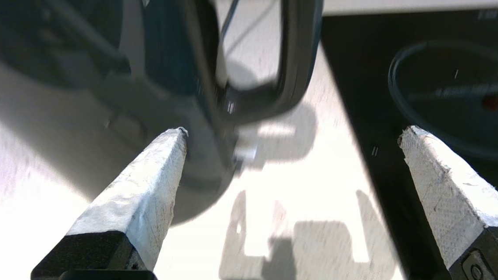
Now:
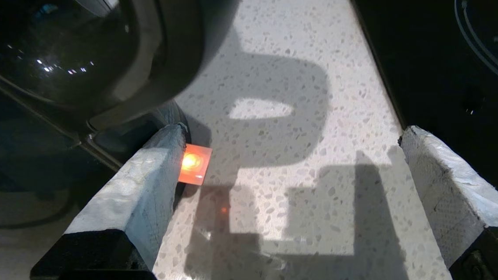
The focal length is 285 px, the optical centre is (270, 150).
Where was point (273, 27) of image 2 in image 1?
hidden
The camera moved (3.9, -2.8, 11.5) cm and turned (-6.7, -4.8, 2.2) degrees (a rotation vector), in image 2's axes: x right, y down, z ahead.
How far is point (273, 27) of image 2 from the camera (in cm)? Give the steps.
Same point in image 1: hidden, so can't triangulate
Depth ≈ 22.2 cm
